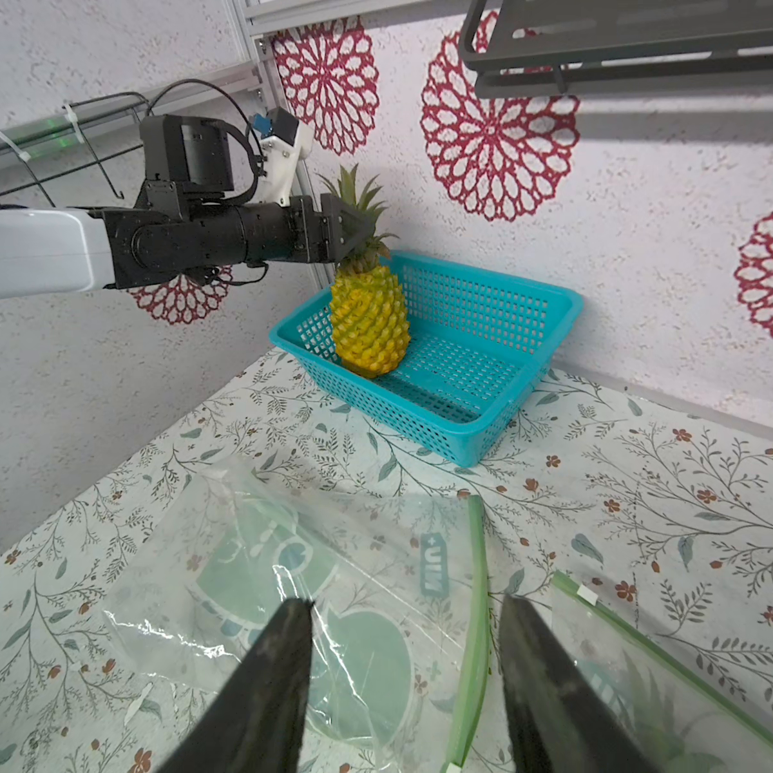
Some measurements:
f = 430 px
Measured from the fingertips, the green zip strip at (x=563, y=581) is 0.310 m away.
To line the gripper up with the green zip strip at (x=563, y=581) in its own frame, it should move 0.128 m to the right and 0.210 m down.
